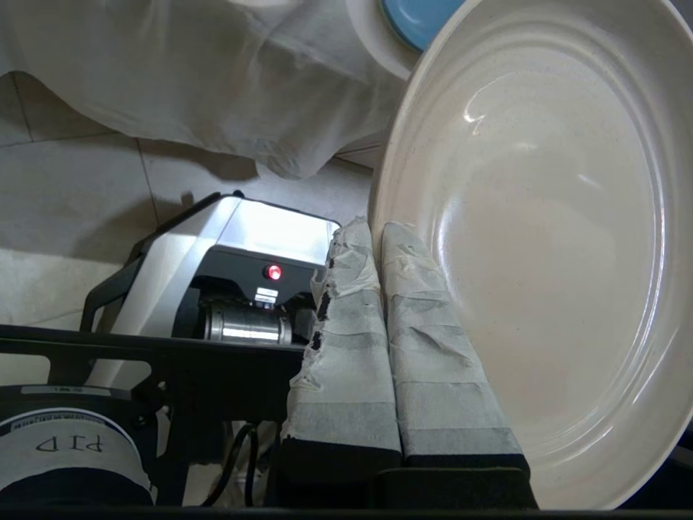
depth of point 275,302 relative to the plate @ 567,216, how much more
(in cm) 69.8 cm
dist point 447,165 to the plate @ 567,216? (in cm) 6.1 cm
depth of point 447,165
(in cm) 17.1 cm
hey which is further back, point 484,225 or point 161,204 point 161,204
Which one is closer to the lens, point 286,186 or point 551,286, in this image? point 551,286
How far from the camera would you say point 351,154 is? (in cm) 108.5 cm
